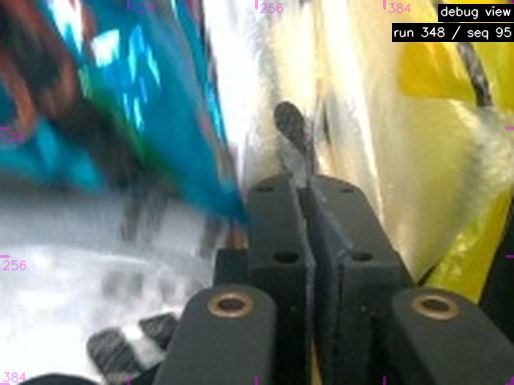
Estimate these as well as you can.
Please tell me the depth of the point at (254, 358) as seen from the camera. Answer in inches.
2.6
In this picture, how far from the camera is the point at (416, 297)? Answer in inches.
3.0
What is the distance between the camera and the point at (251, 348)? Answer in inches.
2.6
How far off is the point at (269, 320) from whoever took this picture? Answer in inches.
2.8
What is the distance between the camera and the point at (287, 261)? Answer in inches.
3.4
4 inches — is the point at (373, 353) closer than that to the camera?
Yes
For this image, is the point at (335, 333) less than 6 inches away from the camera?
Yes
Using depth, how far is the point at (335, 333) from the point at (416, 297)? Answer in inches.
0.6
